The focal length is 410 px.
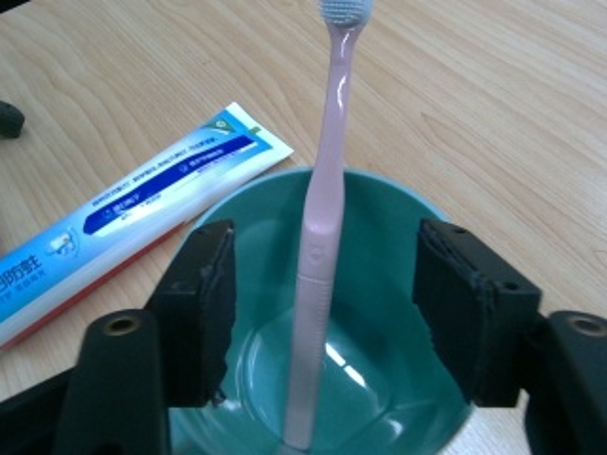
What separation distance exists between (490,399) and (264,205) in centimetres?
8.6

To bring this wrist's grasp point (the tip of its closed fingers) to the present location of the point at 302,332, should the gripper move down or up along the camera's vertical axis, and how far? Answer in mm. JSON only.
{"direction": "down", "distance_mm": 27}

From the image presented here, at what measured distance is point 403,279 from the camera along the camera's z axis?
14.7 centimetres

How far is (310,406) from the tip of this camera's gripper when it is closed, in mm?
66

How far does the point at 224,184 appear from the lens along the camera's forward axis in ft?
0.759

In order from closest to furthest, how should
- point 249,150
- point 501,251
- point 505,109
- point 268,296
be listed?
point 268,296 < point 501,251 < point 249,150 < point 505,109

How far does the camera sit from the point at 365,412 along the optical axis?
18.0cm

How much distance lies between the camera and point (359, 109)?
0.275m

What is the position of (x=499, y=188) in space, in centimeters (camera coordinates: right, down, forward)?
(11.3, -2.2, 24.1)

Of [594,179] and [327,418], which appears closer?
[327,418]

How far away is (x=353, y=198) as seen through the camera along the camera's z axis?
13.6 centimetres

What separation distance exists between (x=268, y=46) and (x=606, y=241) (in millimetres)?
252

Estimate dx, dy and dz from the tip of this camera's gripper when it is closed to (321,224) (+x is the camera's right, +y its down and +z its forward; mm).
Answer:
(0, -7, 12)

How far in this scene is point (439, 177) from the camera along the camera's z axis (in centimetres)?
24.6

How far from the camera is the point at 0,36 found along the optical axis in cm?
33.4

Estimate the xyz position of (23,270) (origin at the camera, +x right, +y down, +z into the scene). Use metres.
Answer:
(-0.132, 0.020, 0.190)

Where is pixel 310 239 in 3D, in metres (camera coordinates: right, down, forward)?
(0.002, 0.004, 0.127)

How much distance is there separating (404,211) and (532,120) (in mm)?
191

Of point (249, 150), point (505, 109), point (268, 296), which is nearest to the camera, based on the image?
point (268, 296)

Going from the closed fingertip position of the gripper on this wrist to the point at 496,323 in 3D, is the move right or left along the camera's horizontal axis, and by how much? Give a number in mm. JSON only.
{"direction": "right", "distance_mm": 28}

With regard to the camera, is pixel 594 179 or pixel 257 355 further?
pixel 594 179

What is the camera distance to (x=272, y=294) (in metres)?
0.178

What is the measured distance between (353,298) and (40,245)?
153mm

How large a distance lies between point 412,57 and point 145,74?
0.196 metres

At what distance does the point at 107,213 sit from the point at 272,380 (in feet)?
0.386

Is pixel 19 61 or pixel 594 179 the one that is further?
pixel 19 61

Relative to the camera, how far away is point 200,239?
9.1 centimetres
